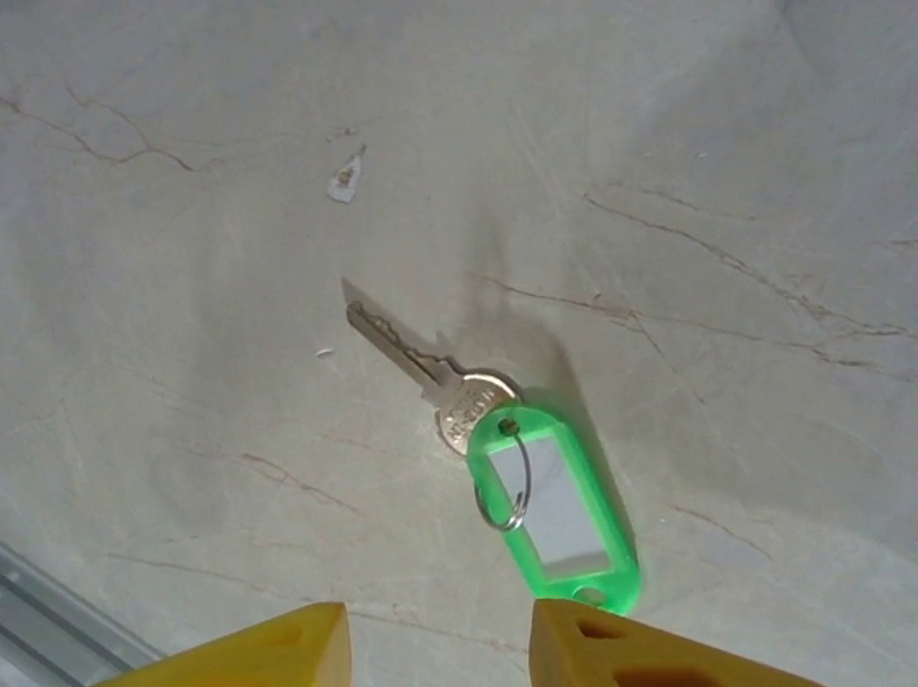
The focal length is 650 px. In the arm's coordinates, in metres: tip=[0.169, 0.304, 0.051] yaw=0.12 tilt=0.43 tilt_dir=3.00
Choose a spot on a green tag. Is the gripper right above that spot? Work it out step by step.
Green tag: at (553, 520)
Spot straight below the gripper: (520, 506)
Gap right in the image ≈ 0.007 m
Gap up in the image ≈ -0.002 m
Image right, in the arm's axes = (cos(yaw), sin(yaw)) = (cos(0.12), sin(0.12)) = (0.993, 0.120)
Image up, in the arm's axes = (-sin(yaw), cos(yaw)) = (-0.120, 0.993)
Move = gap right · image right + gap up · image up = 0.007 · (0.993, 0.120) + (-0.002) · (-0.120, 0.993) = (0.007, -0.001) m
Target = tip + move = (0.169, 0.304) + (0.007, -0.001) = (0.176, 0.303) m
Distance to move = √(0.007² + (-0.001)²) = 0.007 m
Lined up (within 0.02 m)? 0.007 < 0.02, so yes
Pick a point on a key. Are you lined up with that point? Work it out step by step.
Key: at (432, 381)
Spot straight below the gripper: (520, 506)
Gap right in the image ≈ -0.018 m
Gap up in the image ≈ 0.024 m
Image right, in the arm's axes = (cos(yaw), sin(yaw)) = (cos(0.12), sin(0.12)) = (0.993, 0.120)
Image up, in the arm's axes = (-sin(yaw), cos(yaw)) = (-0.120, 0.993)
Move = gap right · image right + gap up · image up = -0.018 · (0.993, 0.120) + 0.024 · (-0.120, 0.993) = (-0.021, 0.022) m
Target = tip + move = (0.169, 0.304) + (-0.021, 0.022) = (0.148, 0.326) m
Distance to move = √((-0.021)² + 0.022²) = 0.030 m
Lined up (within 0.02 m)? 0.030 ≥ 0.02, so no
